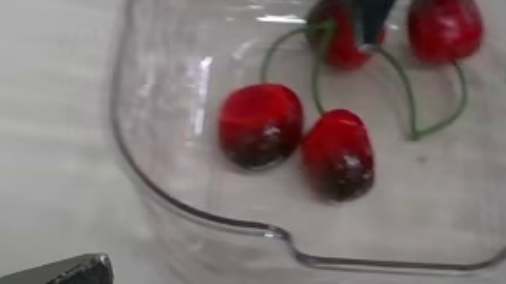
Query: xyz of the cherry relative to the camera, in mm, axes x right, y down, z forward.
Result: (-8, -38, 243)
